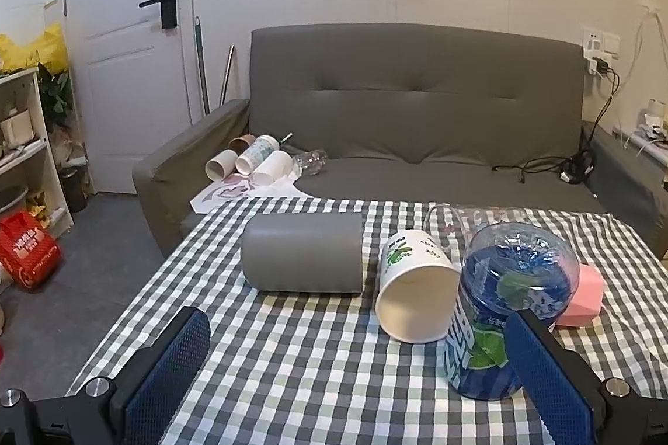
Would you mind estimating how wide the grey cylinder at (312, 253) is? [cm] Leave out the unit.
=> 6.6
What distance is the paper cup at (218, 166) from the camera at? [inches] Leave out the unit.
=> 40.2
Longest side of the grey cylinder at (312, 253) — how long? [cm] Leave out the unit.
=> 9.9
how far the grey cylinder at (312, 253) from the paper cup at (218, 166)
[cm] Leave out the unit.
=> 84.9
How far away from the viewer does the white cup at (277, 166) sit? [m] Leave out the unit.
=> 1.010
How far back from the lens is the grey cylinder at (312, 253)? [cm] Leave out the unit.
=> 28.1
